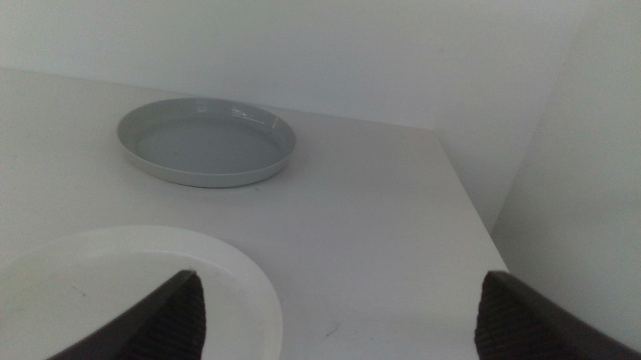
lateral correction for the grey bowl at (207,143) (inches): 5.4 left
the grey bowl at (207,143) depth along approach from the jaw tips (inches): 15.5
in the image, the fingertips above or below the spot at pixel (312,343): above
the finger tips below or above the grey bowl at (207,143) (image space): below
